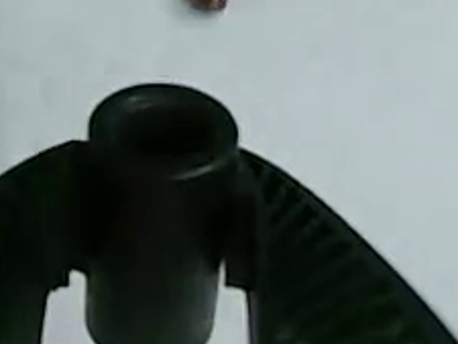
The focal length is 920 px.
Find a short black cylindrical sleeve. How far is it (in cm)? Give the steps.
Position in the image: (161, 255)
Edges: (82, 222), (234, 231)
Size in pixels = √((234 − 82)² + (231 − 222)²) = 152 px
Physical size ≈ 2.2 cm
Depth = focal length × physical size / size in pixels = 920 × 2.2 / 152 = 13.3 cm
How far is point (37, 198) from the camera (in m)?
0.121
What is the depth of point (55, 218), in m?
0.121
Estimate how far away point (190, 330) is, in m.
0.136
